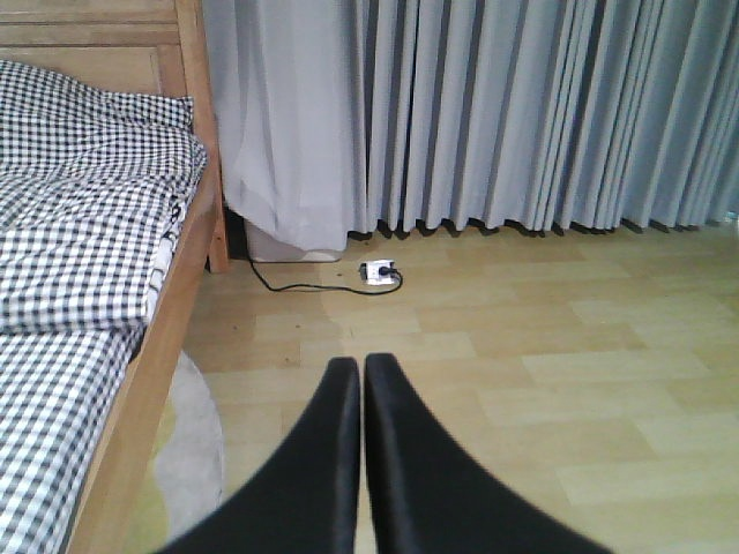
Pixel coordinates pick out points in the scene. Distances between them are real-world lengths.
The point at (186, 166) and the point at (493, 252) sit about 118 centimeters from each other.
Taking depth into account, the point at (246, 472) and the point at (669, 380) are 110 centimeters apart.
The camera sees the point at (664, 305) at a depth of 182 centimeters.
